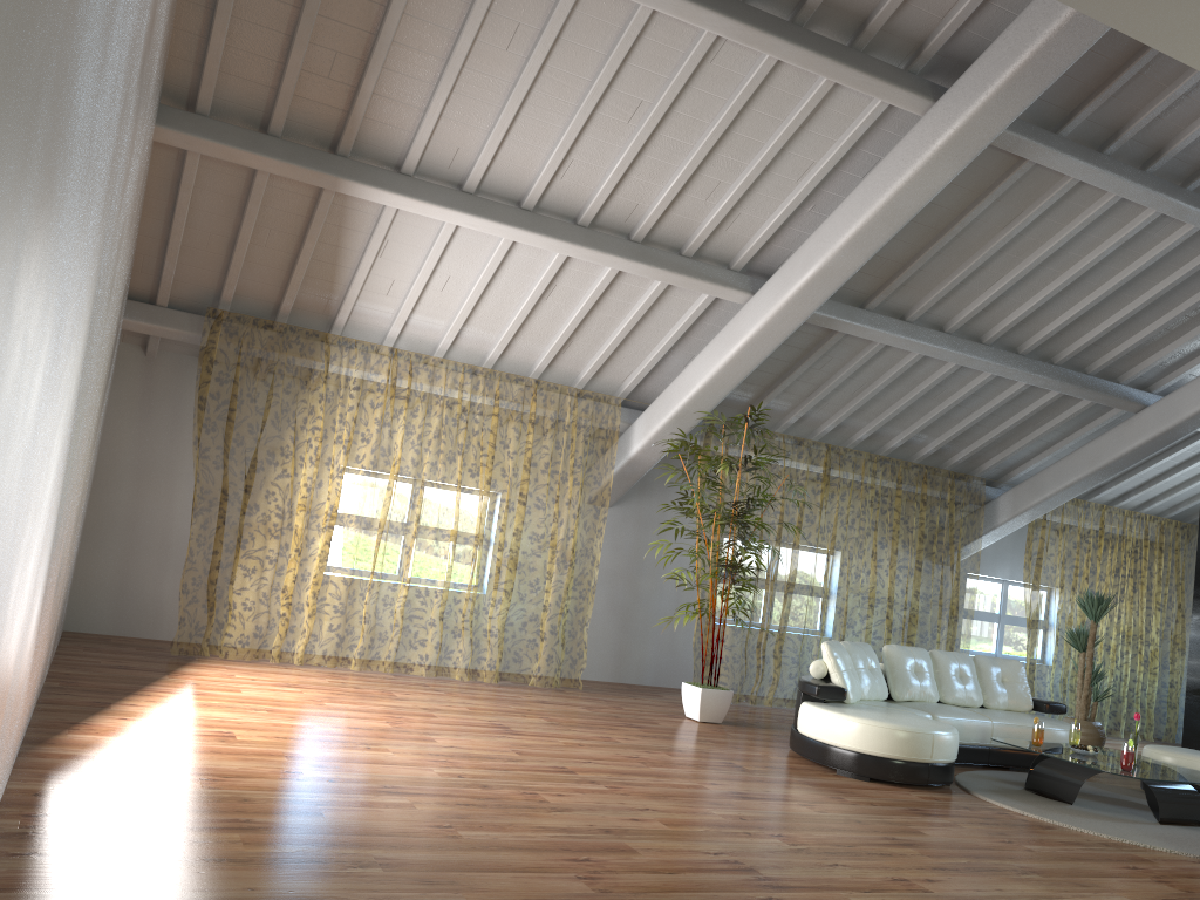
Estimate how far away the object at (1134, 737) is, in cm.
672.4
